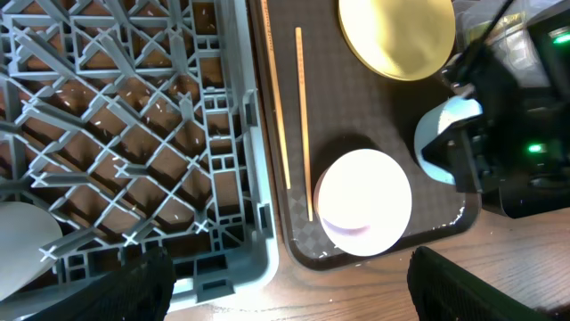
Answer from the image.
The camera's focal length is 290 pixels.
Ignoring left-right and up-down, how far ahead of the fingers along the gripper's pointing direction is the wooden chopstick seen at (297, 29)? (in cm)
32.5 cm.

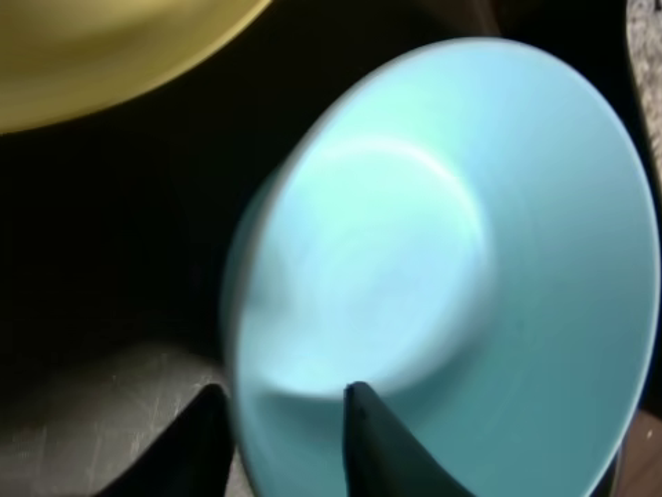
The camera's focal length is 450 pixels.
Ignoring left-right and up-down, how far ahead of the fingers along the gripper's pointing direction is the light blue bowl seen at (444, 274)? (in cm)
5.3 cm.

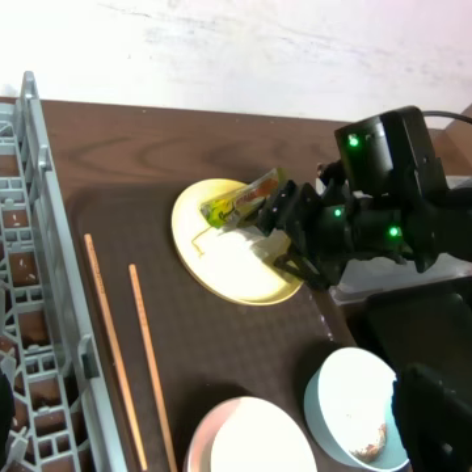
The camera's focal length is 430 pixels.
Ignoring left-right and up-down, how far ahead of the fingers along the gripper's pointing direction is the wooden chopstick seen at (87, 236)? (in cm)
34.4 cm.

